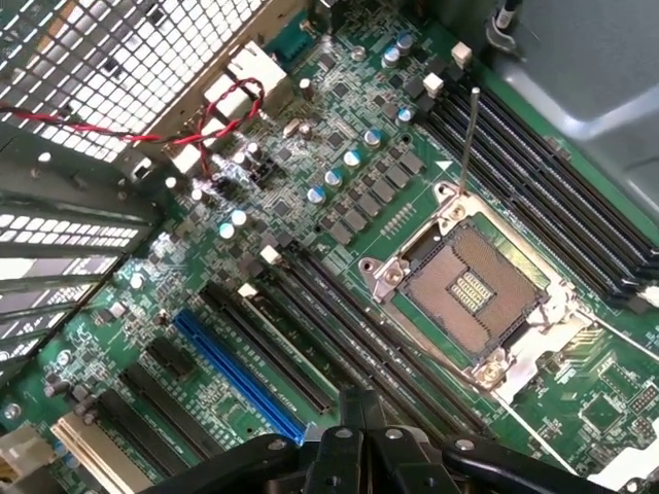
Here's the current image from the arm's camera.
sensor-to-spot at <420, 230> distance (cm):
20.3
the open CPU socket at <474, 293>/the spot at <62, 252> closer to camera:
spot at <62, 252>
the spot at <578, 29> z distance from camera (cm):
15.9
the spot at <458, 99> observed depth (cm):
20.6
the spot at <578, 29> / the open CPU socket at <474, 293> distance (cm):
12.4
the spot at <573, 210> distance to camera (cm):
20.4
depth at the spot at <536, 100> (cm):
20.7
